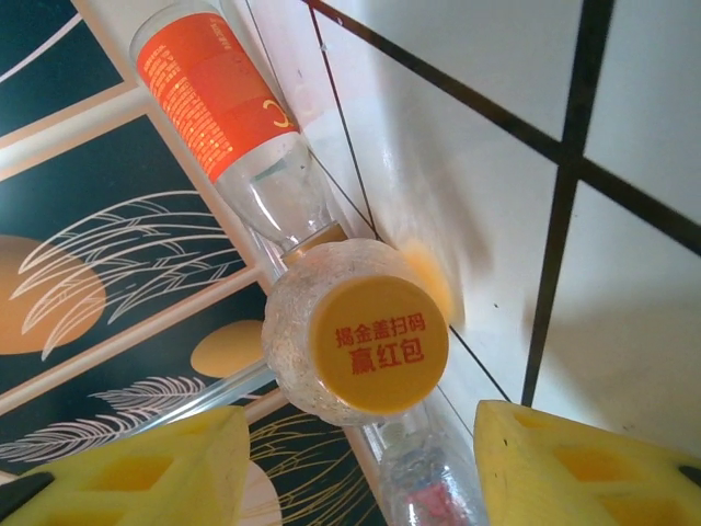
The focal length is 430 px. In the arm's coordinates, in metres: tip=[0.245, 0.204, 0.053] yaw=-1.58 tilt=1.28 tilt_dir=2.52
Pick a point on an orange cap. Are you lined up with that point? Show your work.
Orange cap: pixel (378, 331)
Spot straight below the gripper: (404, 401)
Gap right in the image ≈ -0.016 m
Gap up in the image ≈ 0.008 m
Image right, in the arm's axes = (cos(yaw), sin(yaw)) = (cos(-1.58), sin(-1.58)) = (-0.009, -1.000)
Image up, in the arm's axes = (-sin(yaw), cos(yaw)) = (1.000, -0.009)
Move = gap right × image right + gap up × image up = -0.016 × (-0.009, -1.000) + 0.008 × (1.000, -0.009) = (0.008, 0.016) m
New position = tip + move = (0.245, 0.204) + (0.008, 0.016) = (0.253, 0.220) m
Distance to move = √(0.008² + 0.016²) = 0.018 m
Lined up (within 0.02 m)? 0.018 < 0.02, so yes
